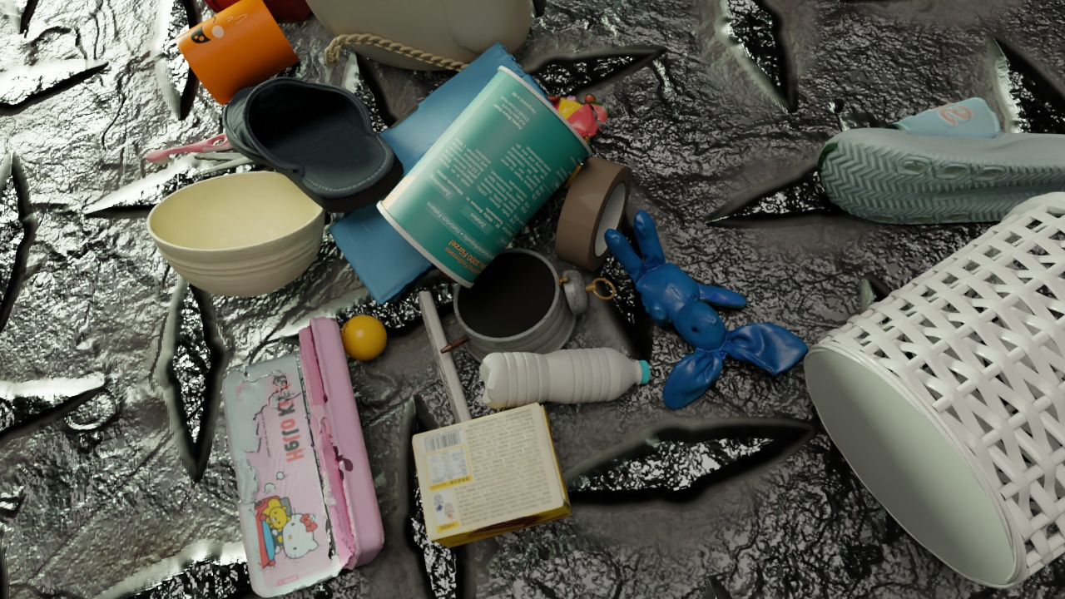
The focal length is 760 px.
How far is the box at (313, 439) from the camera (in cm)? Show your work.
Edge pixels: (302, 328), (350, 570)
Real span: about 20.1 cm
Span in pixels = sqrt((350 - 302)^2 + (570 - 328)^2) = 247 px
Distance = focal length * real span / span in pixels = 760 * 20.1 / 247 = 61.8 cm
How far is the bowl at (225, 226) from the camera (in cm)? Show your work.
Edge pixels: (147, 226), (325, 226)
Real span: about 16.1 cm
Span in pixels = 325 - 147 = 178 px
Distance = focal length * real span / span in pixels = 760 * 16.1 / 178 = 68.7 cm
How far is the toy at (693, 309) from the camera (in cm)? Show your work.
Edge pixels: (637, 210), (704, 392)
Real span: about 15.7 cm
Span in pixels = sqrt((704 - 637)^2 + (392 - 210)^2) = 194 px
Distance = focal length * real span / span in pixels = 760 * 15.7 / 194 = 61.5 cm
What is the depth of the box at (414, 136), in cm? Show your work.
Edge pixels: (505, 49), (357, 275)
Real span: about 24.7 cm
Span in pixels = sqrt((505 - 357)^2 + (275 - 49)^2) = 270 px
Distance = focal length * real span / span in pixels = 760 * 24.7 / 270 = 69.5 cm
